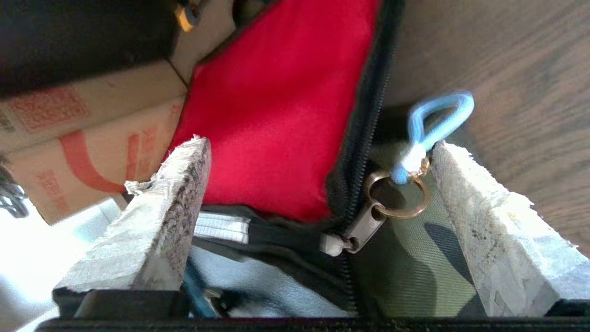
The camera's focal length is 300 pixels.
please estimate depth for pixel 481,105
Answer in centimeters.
Close to 20.2cm.

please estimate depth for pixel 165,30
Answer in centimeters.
Close to 37.5cm.

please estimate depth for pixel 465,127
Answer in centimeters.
Close to 21.5cm.

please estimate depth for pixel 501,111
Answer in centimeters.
Close to 19.5cm.

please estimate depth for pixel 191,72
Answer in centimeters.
Close to 42.4cm.

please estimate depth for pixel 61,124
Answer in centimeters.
Close to 34.1cm.

